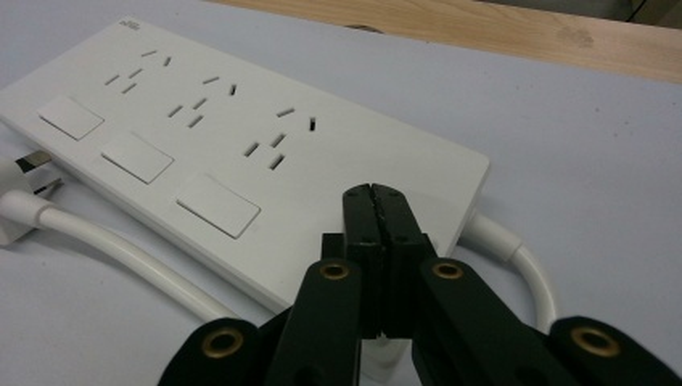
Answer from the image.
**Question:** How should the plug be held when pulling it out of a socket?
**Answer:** Grip the plug's body firmly rather than tugging on its cable.

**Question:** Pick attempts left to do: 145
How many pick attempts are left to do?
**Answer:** 145 pick attempts

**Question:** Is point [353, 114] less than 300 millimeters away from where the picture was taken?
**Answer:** yes

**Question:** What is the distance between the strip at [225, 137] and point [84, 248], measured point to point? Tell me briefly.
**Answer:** Going straight from the strip at [225, 137] to point [84, 248] covers 75 millimeters.

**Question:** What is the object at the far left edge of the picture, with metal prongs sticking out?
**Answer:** An electrical plug

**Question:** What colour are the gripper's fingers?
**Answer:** Black

